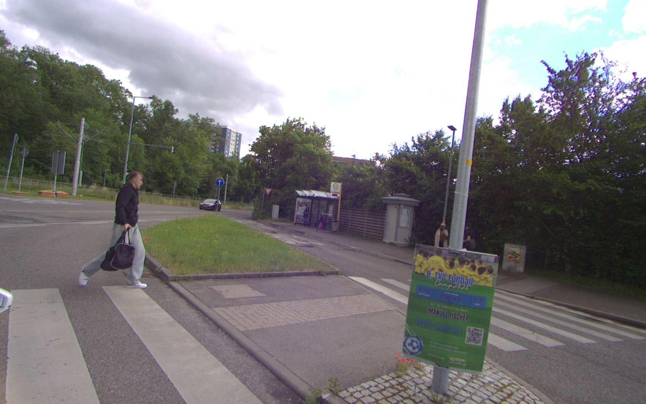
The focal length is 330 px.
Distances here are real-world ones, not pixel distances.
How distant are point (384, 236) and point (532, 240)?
25.6 ft

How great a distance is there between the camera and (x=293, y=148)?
35.2 meters

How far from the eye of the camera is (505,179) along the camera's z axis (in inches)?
596

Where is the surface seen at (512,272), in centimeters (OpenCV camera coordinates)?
(783, 246, 1383)

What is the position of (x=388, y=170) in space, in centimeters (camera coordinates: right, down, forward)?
(433, -265, 2238)

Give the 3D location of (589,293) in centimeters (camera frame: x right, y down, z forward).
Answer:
(893, 268, 1117)

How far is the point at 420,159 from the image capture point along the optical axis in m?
20.5

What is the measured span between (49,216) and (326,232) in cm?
1474

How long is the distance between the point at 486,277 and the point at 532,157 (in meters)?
12.2

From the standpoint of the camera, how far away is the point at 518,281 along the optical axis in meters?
12.1

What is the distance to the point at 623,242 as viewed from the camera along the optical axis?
13.0 meters

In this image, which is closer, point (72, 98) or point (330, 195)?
point (330, 195)

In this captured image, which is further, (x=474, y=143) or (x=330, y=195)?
(x=330, y=195)

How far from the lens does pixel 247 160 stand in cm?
3832

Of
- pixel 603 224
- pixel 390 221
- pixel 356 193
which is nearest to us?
pixel 603 224

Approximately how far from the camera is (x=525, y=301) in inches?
355

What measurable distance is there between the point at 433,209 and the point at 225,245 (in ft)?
41.8

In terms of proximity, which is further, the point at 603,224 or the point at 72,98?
the point at 72,98

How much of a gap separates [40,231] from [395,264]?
11.0m

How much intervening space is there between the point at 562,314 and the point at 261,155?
3847 cm

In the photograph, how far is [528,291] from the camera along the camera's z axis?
10.5 m

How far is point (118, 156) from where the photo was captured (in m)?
61.1

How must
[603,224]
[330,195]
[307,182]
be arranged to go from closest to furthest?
[603,224], [330,195], [307,182]
